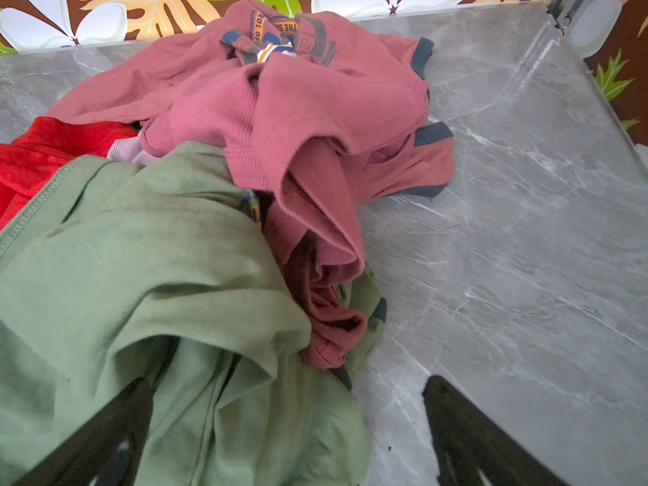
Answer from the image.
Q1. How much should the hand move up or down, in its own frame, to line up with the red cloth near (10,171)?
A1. Shift 3.0 centimeters up.

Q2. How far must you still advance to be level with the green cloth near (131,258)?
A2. 3.4 centimeters or so.

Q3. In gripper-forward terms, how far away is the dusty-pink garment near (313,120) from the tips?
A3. 5.6 centimeters more.

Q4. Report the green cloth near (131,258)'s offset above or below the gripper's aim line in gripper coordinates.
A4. Go 2.8 centimeters up.

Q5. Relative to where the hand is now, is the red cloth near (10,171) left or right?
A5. Left for the red cloth near (10,171).

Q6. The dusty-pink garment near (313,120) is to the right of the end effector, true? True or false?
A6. True.

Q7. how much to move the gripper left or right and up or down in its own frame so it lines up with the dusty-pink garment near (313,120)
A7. Go 1.2 centimeters right and 7.3 centimeters up.

